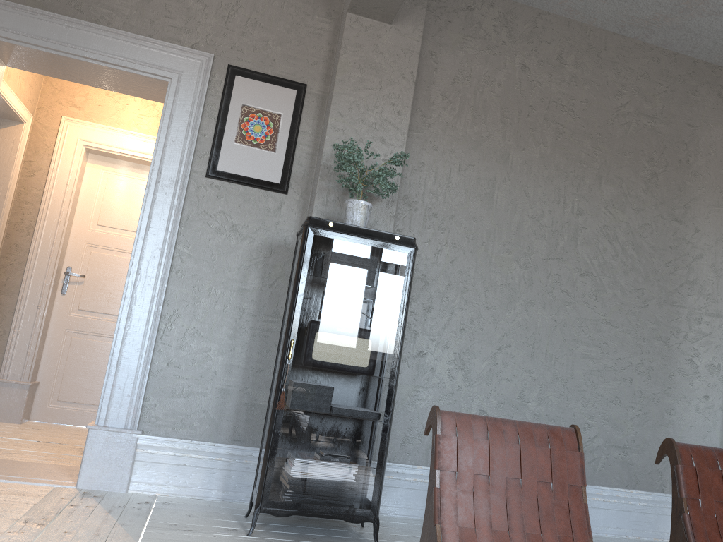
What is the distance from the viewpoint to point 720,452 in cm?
216

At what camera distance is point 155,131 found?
518cm

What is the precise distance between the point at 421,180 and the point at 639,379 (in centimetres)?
192

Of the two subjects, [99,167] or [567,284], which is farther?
[99,167]

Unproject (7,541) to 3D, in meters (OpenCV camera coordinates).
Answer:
(-1.36, 0.96, 2.23)

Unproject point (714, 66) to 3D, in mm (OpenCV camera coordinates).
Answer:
(2346, -1473, 4506)

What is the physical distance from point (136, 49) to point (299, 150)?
103 centimetres

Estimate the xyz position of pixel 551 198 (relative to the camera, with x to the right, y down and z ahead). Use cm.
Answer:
(105, -47, 403)

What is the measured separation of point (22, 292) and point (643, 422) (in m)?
4.58

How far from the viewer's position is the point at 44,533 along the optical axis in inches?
93.8

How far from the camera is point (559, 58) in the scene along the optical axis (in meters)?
4.17

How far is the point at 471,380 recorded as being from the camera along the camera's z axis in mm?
3750

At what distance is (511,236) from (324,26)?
67.4 inches

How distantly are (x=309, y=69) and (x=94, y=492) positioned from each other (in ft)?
8.40

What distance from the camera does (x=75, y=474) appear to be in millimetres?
3316

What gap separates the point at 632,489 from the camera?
3.94m

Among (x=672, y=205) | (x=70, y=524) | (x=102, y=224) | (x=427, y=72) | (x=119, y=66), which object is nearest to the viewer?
(x=70, y=524)

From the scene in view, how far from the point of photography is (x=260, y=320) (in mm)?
3464

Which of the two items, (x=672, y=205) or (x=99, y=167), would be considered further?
(x=99, y=167)

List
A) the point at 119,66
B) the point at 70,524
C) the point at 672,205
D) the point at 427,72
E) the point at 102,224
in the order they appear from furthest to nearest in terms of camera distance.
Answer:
1. the point at 102,224
2. the point at 672,205
3. the point at 427,72
4. the point at 119,66
5. the point at 70,524

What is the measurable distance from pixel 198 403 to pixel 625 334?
8.79 feet

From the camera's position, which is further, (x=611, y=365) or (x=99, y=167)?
(x=99, y=167)

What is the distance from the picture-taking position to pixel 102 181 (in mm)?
5188
